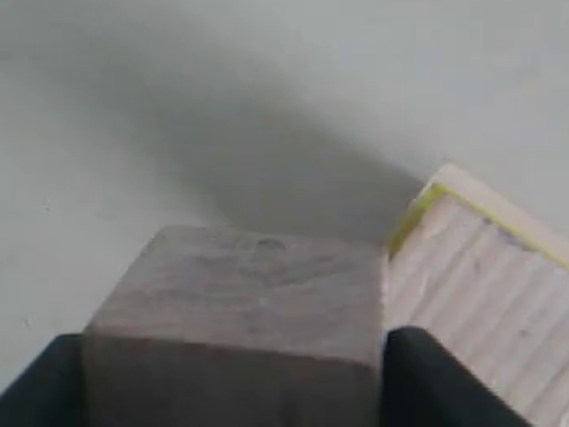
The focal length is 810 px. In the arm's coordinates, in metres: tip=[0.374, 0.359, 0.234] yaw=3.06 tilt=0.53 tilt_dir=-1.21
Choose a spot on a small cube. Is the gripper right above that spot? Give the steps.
Small cube: at (233, 413)
Going straight down, the gripper lands at: (241, 394)
Offset right in the picture ≈ 0.003 m
Offset up in the picture ≈ 0.000 m
Picture right, in the arm's axes = (cos(yaw), sin(yaw)) = (cos(3.06), sin(3.06)) = (-0.997, 0.082)
Picture up, in the arm's axes = (-sin(yaw), cos(yaw)) = (-0.082, -0.997)
Move = offset right × picture right + offset up × picture up = 0.003 × (-0.997, 0.082) + 0.000 × (-0.082, -0.997) = (-0.003, 0.000) m
New position = tip + move = (0.374, 0.359) + (-0.003, 0.000) = (0.371, 0.359) m
Length of the move = √((-0.003)² + 0.000²) = 0.003 m
Lined up (within 0.02 m)? 0.003 < 0.02, so yes
